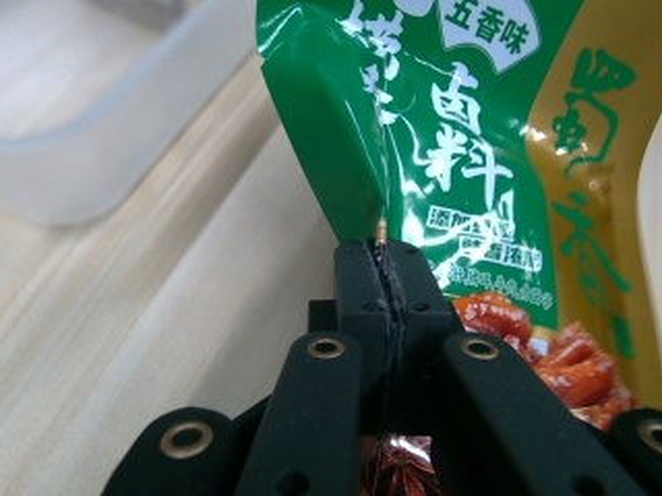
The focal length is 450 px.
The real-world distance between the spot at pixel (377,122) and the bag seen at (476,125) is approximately 4.0 cm.
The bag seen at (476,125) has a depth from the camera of 14.0 cm.
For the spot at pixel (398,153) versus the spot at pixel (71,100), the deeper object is the spot at pixel (71,100).
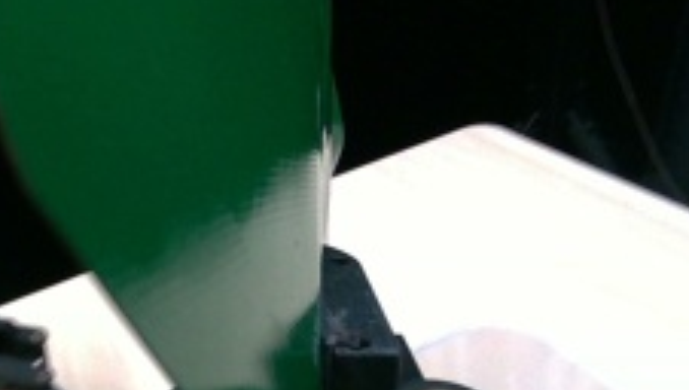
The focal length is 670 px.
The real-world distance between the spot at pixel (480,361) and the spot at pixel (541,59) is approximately 117.1 cm.
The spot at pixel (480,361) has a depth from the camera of 30.9 cm.
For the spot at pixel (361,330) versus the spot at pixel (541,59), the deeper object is the spot at pixel (541,59).
